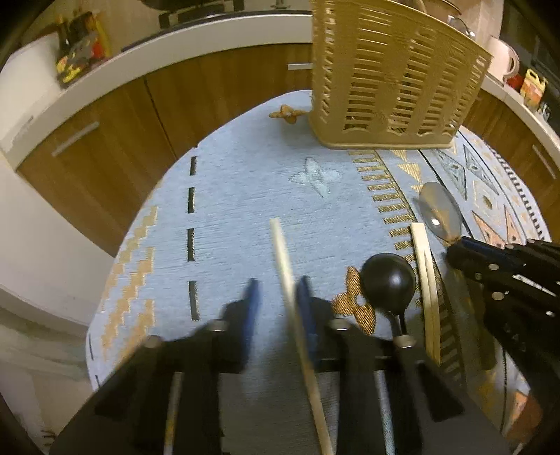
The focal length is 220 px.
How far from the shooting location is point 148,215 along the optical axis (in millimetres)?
162

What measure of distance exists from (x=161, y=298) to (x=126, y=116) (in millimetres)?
328

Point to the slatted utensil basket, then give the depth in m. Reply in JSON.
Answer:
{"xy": [392, 88], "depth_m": 0.127}

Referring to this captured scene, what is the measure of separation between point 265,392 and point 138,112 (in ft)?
1.341

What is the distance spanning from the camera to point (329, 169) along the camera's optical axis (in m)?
0.174

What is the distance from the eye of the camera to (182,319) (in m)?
0.122

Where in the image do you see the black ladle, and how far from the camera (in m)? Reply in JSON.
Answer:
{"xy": [389, 277], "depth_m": 0.121}

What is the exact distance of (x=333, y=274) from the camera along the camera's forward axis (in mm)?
133

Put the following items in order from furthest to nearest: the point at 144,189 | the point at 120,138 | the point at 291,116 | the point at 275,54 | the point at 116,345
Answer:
the point at 144,189 → the point at 120,138 → the point at 275,54 → the point at 291,116 → the point at 116,345

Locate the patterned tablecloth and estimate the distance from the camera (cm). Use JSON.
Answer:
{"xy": [228, 196], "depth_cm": 16.5}

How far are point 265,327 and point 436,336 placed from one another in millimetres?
115

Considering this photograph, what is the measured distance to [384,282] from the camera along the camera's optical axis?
120 millimetres

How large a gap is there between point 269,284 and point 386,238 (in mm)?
89

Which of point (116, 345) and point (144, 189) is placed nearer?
point (116, 345)

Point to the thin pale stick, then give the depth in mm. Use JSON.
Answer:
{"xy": [284, 256], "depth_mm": 140}

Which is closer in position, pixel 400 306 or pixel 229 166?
pixel 400 306

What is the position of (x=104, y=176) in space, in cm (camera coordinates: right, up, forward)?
(-37.2, 11.7, 33.4)

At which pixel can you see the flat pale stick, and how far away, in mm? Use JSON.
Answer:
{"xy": [425, 280], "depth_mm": 122}

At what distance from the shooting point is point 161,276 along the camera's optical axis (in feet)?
0.446

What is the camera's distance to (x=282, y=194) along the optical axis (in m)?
0.163

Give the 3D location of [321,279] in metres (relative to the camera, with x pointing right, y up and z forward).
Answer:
(0.026, -0.030, 0.132)

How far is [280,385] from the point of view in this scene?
102 millimetres
